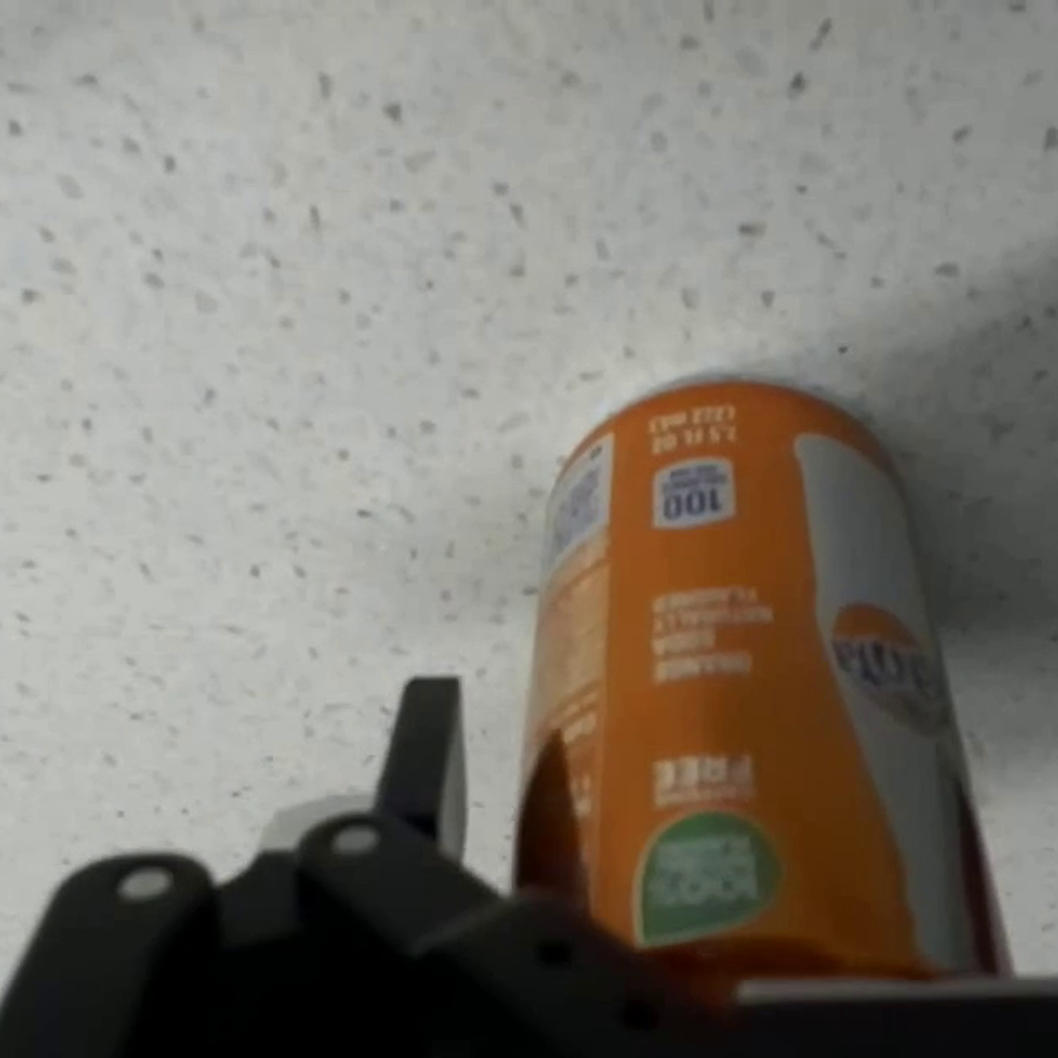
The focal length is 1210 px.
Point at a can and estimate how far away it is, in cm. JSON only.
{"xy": [747, 805], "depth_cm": 12.6}
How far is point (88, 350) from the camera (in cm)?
18.5
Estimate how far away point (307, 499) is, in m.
0.203
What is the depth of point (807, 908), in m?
0.118
